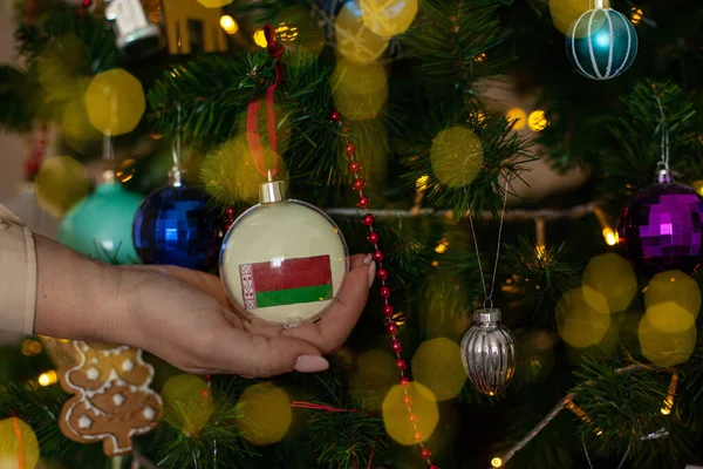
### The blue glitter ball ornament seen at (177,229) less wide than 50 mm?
no

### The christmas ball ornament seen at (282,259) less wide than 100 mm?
yes

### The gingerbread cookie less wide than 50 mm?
no

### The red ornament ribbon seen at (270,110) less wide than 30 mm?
yes

